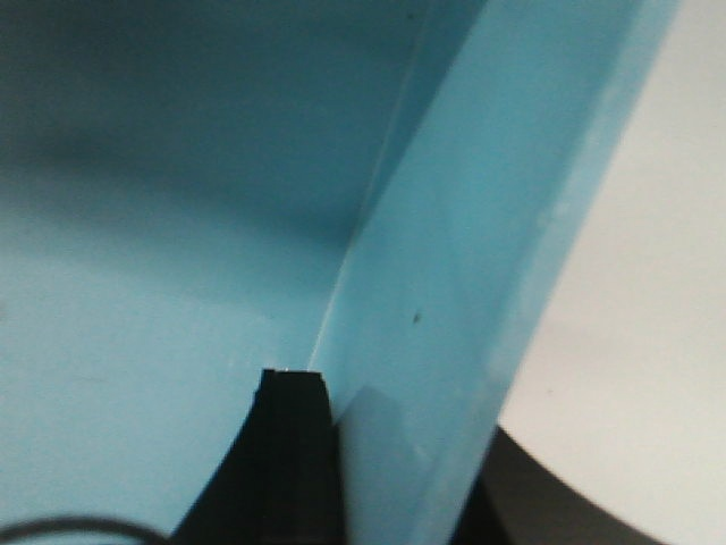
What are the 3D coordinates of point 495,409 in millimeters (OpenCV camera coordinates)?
(14, 17, 61)

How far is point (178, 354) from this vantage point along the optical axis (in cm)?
16.4

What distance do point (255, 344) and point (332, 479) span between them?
0.09 metres

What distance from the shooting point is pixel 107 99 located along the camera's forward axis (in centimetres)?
14.4

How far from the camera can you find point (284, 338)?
6.54 inches

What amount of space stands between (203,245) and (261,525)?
10.1 centimetres

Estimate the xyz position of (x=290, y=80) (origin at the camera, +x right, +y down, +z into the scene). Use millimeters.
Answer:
(-19, -46, 148)

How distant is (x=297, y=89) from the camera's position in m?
0.15

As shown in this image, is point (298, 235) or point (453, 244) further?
point (298, 235)

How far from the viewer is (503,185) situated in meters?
0.07

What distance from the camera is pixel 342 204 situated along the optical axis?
15.8 cm

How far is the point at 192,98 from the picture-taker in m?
0.15

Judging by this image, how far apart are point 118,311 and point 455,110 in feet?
0.36

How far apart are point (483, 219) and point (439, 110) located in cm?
5.2

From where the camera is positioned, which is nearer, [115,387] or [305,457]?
[305,457]

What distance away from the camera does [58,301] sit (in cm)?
15.5

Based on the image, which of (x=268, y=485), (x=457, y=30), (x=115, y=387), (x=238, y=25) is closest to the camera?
(x=268, y=485)

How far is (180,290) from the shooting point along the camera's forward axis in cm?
15.9

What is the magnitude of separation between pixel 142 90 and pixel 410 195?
0.08 m

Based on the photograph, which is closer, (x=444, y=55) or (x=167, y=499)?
(x=444, y=55)

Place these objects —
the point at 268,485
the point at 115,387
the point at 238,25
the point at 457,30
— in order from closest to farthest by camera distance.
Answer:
the point at 268,485, the point at 457,30, the point at 238,25, the point at 115,387

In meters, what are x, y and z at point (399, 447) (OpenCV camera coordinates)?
(0.005, 0.025, 0.071)

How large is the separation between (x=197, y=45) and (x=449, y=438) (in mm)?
121
